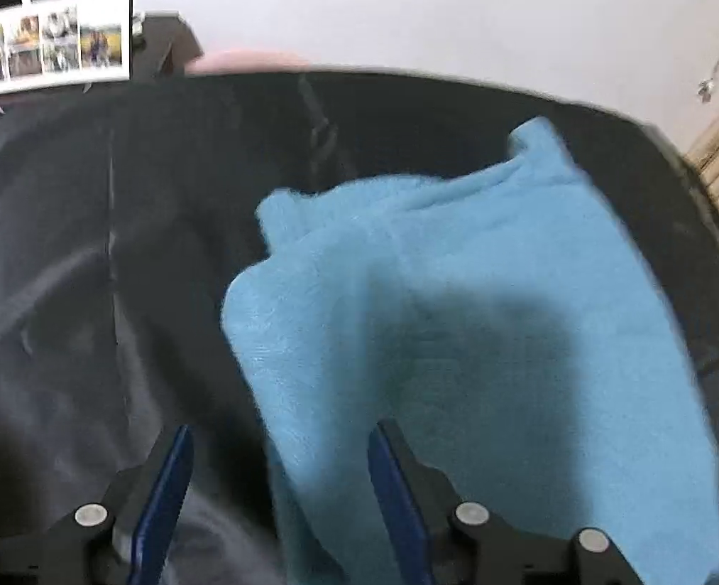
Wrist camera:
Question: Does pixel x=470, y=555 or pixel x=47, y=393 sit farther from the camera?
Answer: pixel x=47, y=393

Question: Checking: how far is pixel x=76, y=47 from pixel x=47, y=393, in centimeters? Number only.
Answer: 55.8

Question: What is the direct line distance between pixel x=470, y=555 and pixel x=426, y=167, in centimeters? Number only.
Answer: 27.2

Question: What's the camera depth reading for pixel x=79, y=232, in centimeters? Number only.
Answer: 20.3

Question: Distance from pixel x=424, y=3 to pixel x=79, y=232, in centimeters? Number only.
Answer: 80.6

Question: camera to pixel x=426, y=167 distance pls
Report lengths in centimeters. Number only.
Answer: 30.3

